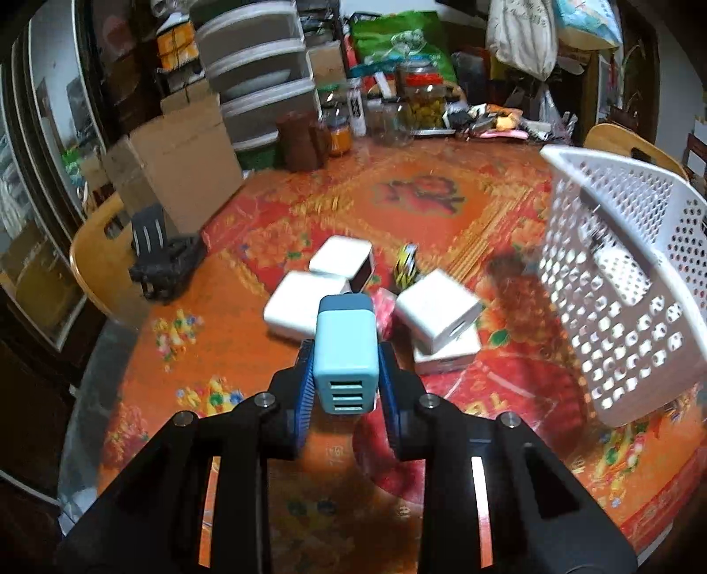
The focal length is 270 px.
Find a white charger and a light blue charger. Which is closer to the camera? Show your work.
White charger: pixel (290, 311), depth ≈ 20.5 cm
Light blue charger: pixel (347, 335), depth ≈ 10.4 cm
Depths: 10.4 < 20.5
Answer: light blue charger
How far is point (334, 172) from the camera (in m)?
0.468
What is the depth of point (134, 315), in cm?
28.7
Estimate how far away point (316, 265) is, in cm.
23.9
